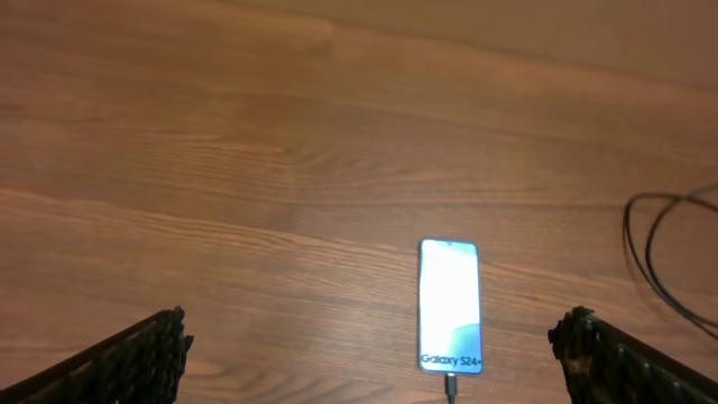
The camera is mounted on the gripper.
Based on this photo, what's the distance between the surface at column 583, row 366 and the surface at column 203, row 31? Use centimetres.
around 64.9 centimetres

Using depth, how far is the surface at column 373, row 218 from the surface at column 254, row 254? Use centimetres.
around 15.8 centimetres

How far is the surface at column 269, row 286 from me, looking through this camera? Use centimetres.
around 43.9 centimetres

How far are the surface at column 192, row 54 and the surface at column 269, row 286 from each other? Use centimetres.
around 37.8 centimetres

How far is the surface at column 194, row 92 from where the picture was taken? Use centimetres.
around 52.9 centimetres

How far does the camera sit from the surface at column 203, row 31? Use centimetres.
around 57.2 centimetres

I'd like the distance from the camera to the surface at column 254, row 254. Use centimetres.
around 45.2 centimetres

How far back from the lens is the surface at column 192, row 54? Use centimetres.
around 55.4 centimetres

